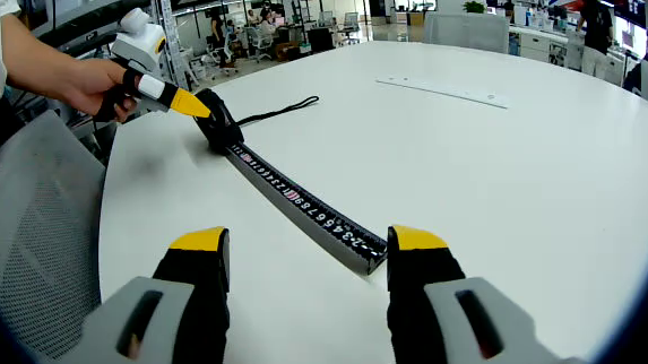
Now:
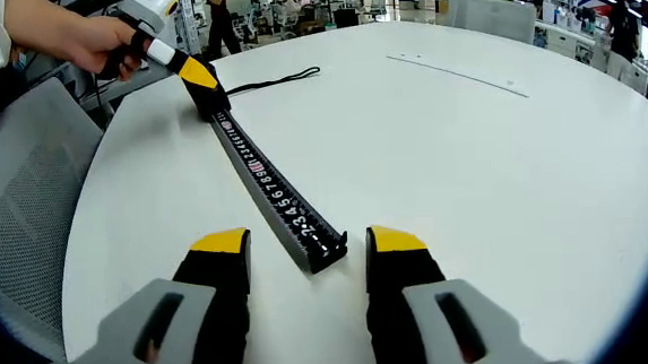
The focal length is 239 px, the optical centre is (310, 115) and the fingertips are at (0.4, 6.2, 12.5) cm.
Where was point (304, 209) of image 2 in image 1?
[349, 226]
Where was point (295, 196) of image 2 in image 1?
[338, 216]
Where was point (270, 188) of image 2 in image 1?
[312, 212]
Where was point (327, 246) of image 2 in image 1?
[376, 251]
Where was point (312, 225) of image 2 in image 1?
[360, 237]
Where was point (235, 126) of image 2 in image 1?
[256, 157]
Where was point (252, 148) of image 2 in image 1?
[281, 178]
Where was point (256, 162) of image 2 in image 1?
[290, 190]
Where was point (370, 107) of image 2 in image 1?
[373, 132]
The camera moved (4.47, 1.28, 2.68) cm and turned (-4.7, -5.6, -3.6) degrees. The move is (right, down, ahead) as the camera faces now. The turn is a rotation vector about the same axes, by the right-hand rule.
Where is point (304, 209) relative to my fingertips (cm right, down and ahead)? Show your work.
In image 1: (349, 226)
Lens distortion: small
Corrected for the turn = (349, 226) rotated by (4.7, 5.6, 3.6) degrees = (365, 208)
Disparity in x = 365 − 304 = 61 px
Pixels from centre = 365 − 310 = 55 px
Depth = (focal length × move right − pixels from centre × move ahead) / disparity = (239 × 4.47 − 55 × 2.68) / 61 = (1068.33 − 147.4) / 61 = 920.93 / 61 = 15.1 cm
Right of the camera ≈ -0.4 cm
Down from the camera ≈ 6.3 cm
From the fingertips = (right, down, depth) − fingertips = (-0.4, 6.3, 15.1) − (0.4, 6.2, 12.5) = (-0.8, 0.1, 2.6) cm
Is that point where the fingertips would close? no
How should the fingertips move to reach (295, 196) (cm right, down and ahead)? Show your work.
In image 1: (338, 216)
Lens distortion: small
Corrected for the turn = (338, 216) rotated by (4.7, 5.6, 3.6) degrees = (355, 197)
Disparity in x = 355 − 295 = 60 px
Pixels from centre = 355 − 310 = 45 px
Depth = (focal length × move right − pixels from centre × move ahead) / disparity = (239 × 4.47 − 45 × 2.68) / 60 = (1068.33 − 120.6) / 60 = 947.73 / 60 = 15.8 cm
Right of the camera = (x − centre x) × depth / focal length = (295 − 310) × 15.8 / 239 = -1.0 cm
Down from the camera = (y − centre y) × depth / focal length = (196 − 115) × 15.8 / 239 = 5.4 cm
From the fingertips = (right, down, depth) − fingertips = (-1.0, 5.4, 15.8) − (0.4, 6.2, 12.5) = (-1.4, -0.8, 3.3) cm
Is that point where the fingertips would close? no
